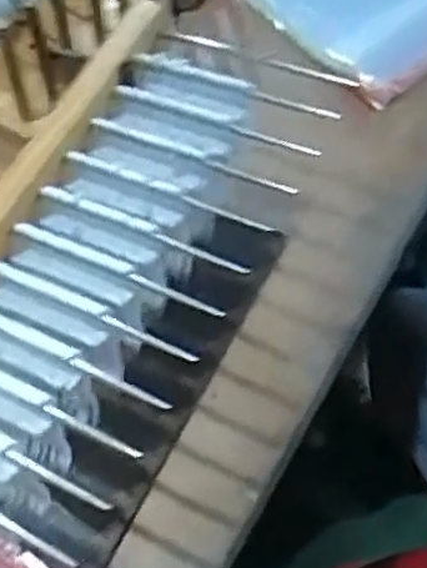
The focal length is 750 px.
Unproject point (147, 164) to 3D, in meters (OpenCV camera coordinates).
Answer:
(-0.039, -0.071, 0.454)

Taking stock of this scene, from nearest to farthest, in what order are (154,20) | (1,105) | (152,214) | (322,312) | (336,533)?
1. (152,214)
2. (154,20)
3. (322,312)
4. (1,105)
5. (336,533)

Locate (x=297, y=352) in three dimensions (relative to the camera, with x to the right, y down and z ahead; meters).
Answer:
(0.059, 0.049, 0.532)

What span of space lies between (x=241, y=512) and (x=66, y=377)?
0.159m

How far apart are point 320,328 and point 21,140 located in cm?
27.8

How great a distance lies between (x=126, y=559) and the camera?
45.6 cm

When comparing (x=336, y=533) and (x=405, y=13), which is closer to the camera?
(x=405, y=13)

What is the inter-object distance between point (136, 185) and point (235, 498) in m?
0.208

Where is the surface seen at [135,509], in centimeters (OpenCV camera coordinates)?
(-4.9, 14.4, 46.7)

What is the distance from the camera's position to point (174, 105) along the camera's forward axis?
477mm

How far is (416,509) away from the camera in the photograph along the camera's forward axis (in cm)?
113.0

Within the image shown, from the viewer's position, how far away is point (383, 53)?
653 millimetres

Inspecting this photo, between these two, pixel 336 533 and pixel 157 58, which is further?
pixel 336 533

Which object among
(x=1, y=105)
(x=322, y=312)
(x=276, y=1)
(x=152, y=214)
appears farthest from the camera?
(x=276, y=1)

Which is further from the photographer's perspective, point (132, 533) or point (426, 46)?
point (426, 46)

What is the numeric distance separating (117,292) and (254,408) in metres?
0.148

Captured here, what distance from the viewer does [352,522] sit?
115.3cm

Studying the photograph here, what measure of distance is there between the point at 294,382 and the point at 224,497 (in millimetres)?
95

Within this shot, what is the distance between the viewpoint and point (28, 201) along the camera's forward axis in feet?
1.433

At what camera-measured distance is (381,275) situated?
56.3 centimetres

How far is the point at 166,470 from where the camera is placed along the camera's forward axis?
0.482 meters

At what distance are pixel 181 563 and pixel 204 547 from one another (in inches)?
0.68

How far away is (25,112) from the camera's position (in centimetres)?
59.9
